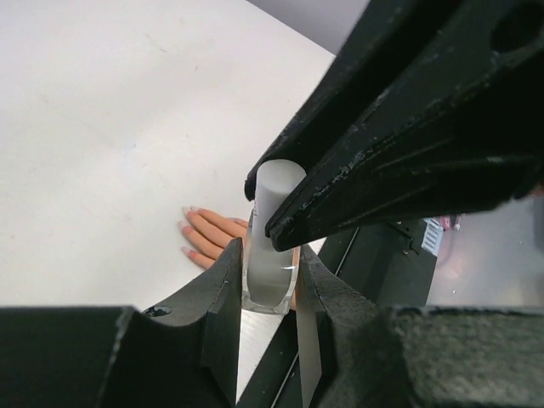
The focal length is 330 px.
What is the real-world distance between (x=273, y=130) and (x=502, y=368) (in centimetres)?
53.6

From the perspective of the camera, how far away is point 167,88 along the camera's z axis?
52.7 centimetres

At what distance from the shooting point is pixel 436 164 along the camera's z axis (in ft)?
0.284

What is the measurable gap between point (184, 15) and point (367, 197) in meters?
0.678

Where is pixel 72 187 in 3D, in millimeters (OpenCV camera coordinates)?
(-246, -27, 404)

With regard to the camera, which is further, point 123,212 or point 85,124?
point 85,124

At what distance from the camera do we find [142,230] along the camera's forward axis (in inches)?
15.84

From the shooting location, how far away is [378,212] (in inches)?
3.99

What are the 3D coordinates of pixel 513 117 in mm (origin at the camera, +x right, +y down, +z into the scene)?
(55, -21, 76)

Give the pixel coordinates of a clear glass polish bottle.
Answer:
(271,280)

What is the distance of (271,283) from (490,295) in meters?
0.522

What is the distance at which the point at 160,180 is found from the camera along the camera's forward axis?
44.2 centimetres

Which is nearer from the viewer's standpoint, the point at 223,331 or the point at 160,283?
the point at 223,331

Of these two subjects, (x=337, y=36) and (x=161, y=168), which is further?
(x=337, y=36)

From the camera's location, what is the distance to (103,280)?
1.188 feet

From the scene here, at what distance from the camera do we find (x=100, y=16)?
0.566 metres

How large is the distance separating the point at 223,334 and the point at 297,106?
1.826 ft

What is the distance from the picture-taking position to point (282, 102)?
586 mm
